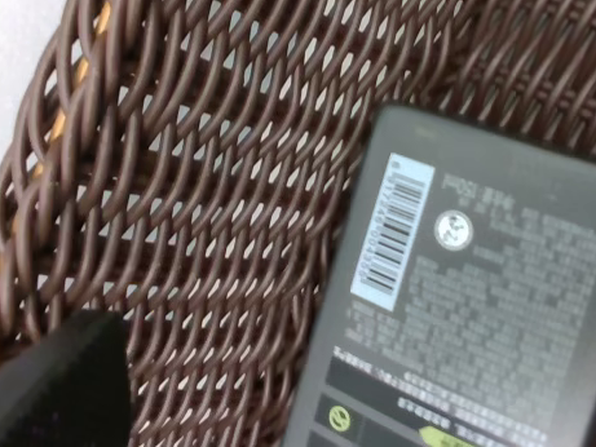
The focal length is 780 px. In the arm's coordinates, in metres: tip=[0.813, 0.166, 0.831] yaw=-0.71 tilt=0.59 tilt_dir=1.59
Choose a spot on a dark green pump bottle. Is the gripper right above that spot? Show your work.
Dark green pump bottle: pixel (493, 279)
Where the gripper would land: (459, 289)
Offset right in the picture ≈ 0.007 m
Offset up in the picture ≈ 0.002 m
Picture right, in the arm's axes = (cos(yaw), sin(yaw)) = (cos(-0.71), sin(-0.71)) = (0.758, -0.652)
Picture up, in the arm's axes = (-sin(yaw), cos(yaw)) = (0.652, 0.758)
Move = offset right · picture right + offset up · picture up = 0.007 · (0.758, -0.652) + 0.002 · (0.652, 0.758) = (0.007, -0.003) m
Target = tip + move = (0.813, 0.166) + (0.007, -0.003) = (0.820, 0.163) m
Length of the move = √(0.007² + (-0.003)²) = 0.008 m
Lined up (within 0.02 m)? 0.008 < 0.02, so yes
